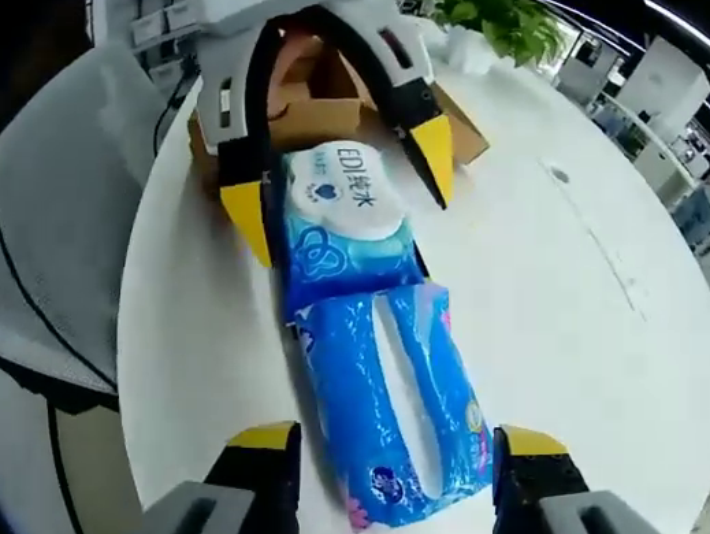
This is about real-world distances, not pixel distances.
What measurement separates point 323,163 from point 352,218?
0.201 feet

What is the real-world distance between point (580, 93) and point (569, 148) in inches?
143.18

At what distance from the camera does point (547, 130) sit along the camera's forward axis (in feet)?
1.56

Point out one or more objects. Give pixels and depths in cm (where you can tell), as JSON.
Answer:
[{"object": "box", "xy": [320, 96]}, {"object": "blue tissue pack", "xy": [390, 405], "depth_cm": 12.5}, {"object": "plant", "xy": [493, 0]}, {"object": "wipes pack", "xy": [342, 219], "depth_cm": 17.0}]

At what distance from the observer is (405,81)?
0.12 meters

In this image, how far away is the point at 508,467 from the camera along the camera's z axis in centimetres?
6.1

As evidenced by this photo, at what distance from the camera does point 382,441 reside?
11.6cm

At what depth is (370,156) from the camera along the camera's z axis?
0.717 feet

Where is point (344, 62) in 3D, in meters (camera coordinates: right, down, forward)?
(-0.022, -0.239, 0.275)

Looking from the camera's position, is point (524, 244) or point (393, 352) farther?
point (524, 244)

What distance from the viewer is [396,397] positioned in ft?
0.42

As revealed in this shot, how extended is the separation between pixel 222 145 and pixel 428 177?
10.5 centimetres

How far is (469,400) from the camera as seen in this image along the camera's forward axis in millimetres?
132

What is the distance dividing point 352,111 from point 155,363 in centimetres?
25.8

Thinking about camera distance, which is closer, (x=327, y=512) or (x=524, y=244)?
(x=327, y=512)

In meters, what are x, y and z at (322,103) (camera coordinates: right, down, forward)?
(-0.032, -0.138, 0.215)

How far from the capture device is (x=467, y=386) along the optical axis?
0.449 feet

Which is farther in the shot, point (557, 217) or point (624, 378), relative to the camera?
point (557, 217)
